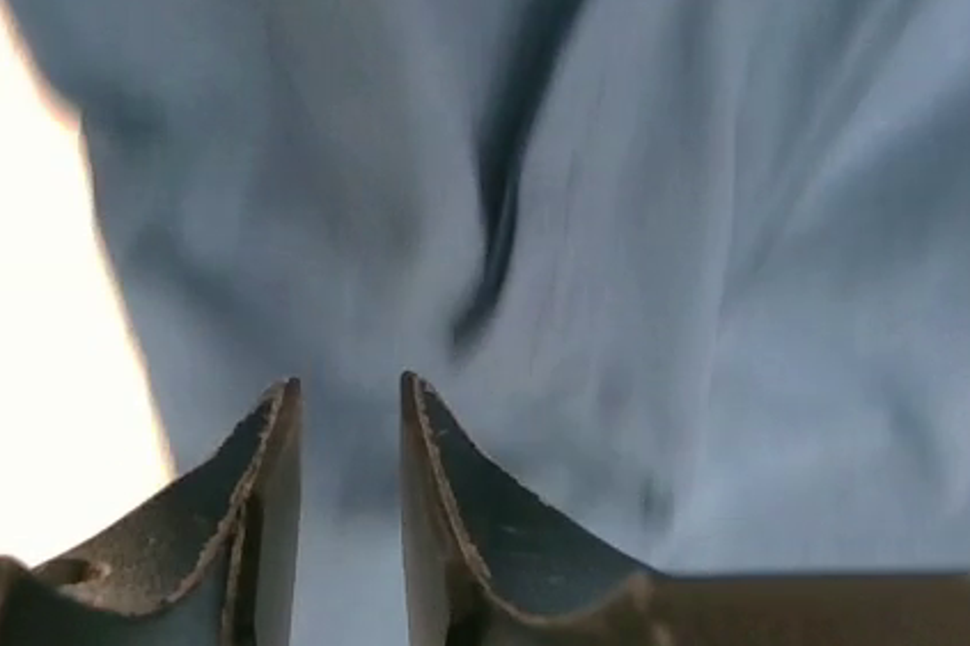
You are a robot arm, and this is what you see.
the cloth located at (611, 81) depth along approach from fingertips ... 76 millimeters
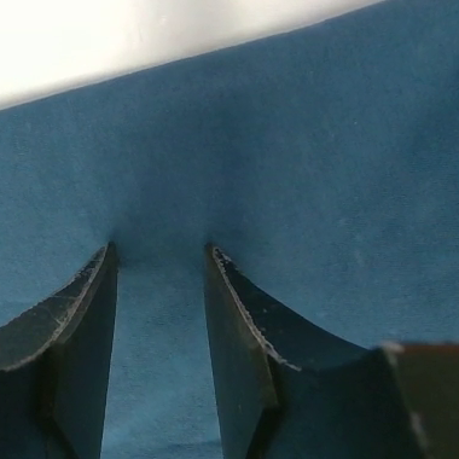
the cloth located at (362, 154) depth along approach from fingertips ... 14 millimeters
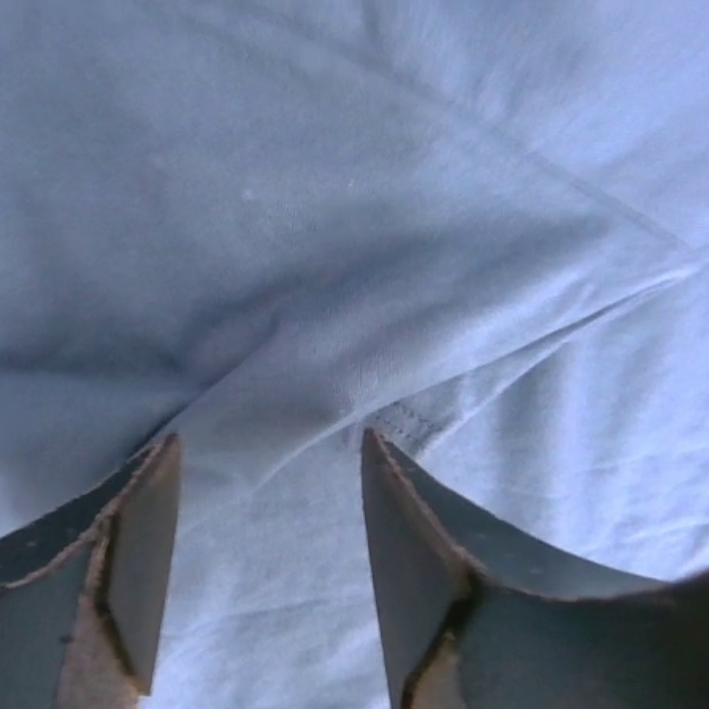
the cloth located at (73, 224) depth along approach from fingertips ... 42 millimeters
